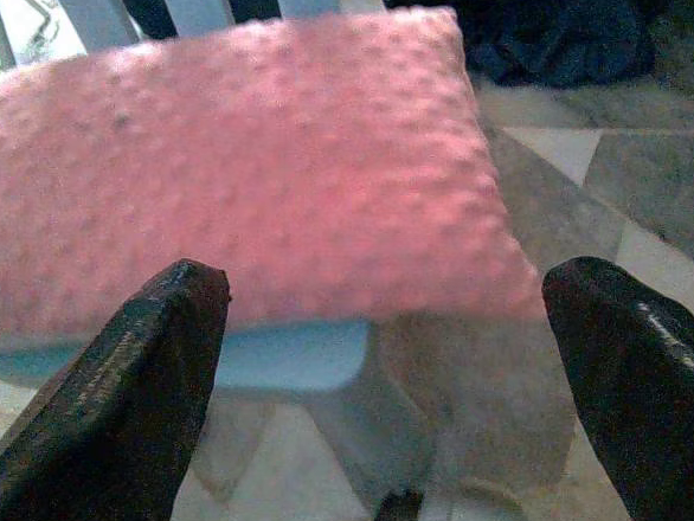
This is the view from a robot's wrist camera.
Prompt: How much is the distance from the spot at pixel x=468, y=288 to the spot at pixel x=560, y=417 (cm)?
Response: Roughly 37.0 cm.

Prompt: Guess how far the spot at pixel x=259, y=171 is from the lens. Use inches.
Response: I'd estimate 10.0 in.

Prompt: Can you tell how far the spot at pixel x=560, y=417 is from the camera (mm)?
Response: 514 mm.

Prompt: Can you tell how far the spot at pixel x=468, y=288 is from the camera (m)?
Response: I'd say 0.226 m.

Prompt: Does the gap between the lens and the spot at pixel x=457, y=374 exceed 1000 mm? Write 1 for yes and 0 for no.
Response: 0

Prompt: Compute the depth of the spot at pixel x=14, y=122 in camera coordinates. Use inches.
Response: I'd say 11.6 in.

